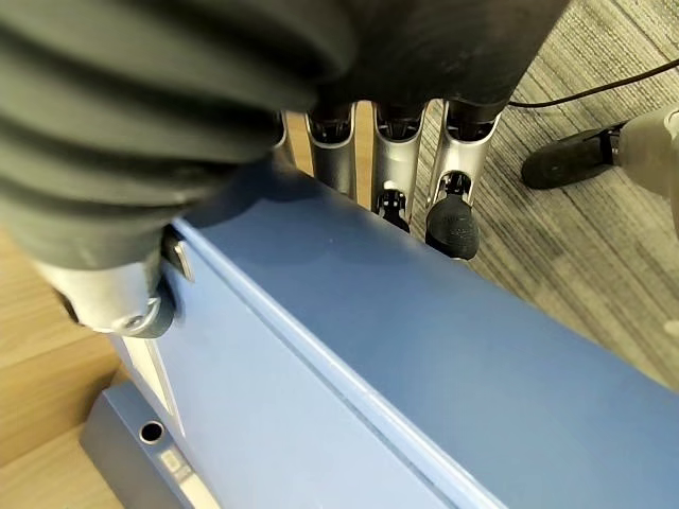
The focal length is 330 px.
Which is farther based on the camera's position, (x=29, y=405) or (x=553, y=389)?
(x=29, y=405)

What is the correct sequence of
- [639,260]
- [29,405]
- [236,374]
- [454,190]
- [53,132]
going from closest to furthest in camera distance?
[53,132] < [236,374] < [454,190] < [29,405] < [639,260]

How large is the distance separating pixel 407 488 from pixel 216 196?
79 millimetres

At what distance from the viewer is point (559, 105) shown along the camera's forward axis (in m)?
0.538

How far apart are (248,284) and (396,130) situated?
0.283ft

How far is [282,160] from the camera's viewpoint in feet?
0.380

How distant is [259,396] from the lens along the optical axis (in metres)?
0.097

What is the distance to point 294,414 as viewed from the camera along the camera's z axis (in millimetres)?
84

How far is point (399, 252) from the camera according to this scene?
8.5cm

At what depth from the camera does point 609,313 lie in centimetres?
55.8

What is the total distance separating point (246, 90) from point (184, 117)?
0.037ft

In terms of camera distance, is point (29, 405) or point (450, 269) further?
point (29, 405)

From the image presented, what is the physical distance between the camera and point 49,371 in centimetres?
32.9

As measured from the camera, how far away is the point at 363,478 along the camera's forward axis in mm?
75

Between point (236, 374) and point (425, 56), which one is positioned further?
point (236, 374)

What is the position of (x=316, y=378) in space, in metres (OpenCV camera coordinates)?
(-0.001, 0.021, 0.065)

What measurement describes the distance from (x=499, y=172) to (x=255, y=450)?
0.617 m

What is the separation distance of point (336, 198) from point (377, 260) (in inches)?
1.06

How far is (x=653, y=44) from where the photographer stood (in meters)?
0.475

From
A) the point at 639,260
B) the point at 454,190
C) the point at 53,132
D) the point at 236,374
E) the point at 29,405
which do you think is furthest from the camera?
the point at 639,260

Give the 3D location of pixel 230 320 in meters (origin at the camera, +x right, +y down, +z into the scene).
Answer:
(-0.023, 0.012, 0.083)

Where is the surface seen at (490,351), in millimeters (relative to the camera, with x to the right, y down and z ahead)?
(34, 16, 68)

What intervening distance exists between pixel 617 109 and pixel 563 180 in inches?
4.88
